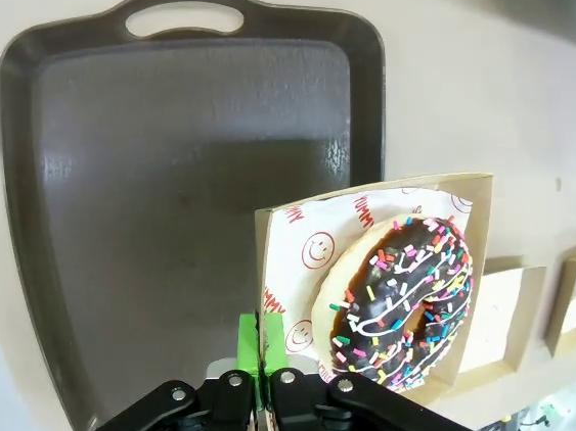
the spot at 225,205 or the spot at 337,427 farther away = The spot at 225,205.
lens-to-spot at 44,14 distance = 21.7 cm.
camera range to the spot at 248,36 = 25.5 cm.
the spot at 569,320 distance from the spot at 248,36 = 55.8 cm.
